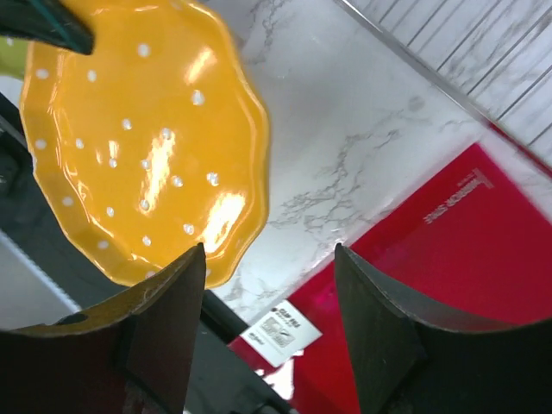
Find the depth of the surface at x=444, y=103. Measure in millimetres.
It's about 288 millimetres away.

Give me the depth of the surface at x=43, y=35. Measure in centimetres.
Close to 19.9 centimetres.

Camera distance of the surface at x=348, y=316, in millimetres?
Approximately 125 millimetres.

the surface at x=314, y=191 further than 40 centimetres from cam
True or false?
false

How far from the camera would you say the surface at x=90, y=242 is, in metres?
I'd estimate 0.250 metres.

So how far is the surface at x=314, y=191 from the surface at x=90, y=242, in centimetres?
Around 19.9 centimetres.

